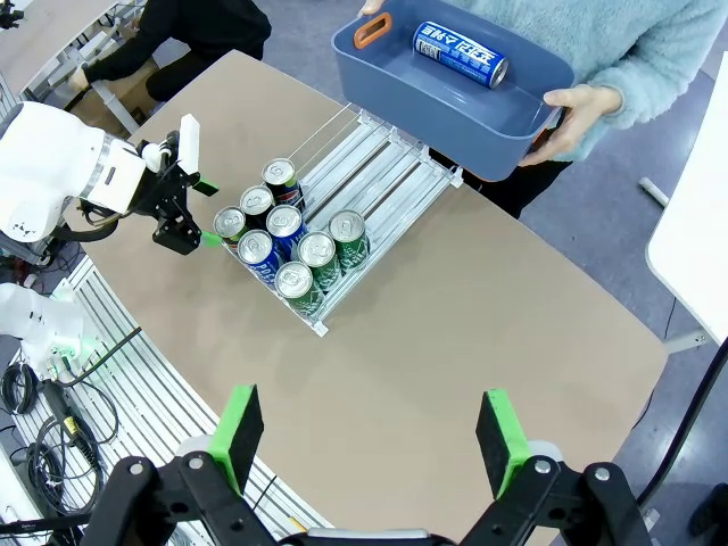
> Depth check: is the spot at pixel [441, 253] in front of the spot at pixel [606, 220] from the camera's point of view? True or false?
True
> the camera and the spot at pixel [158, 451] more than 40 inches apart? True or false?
False
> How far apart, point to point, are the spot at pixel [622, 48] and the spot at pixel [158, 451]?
Approx. 43.9 inches
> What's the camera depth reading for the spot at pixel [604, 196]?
Approx. 65.4 inches
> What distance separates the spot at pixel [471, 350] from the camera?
Approx. 24.9 inches
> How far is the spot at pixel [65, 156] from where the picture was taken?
Approx. 13.1 inches
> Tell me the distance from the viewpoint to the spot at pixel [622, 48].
Approx. 17.4 inches
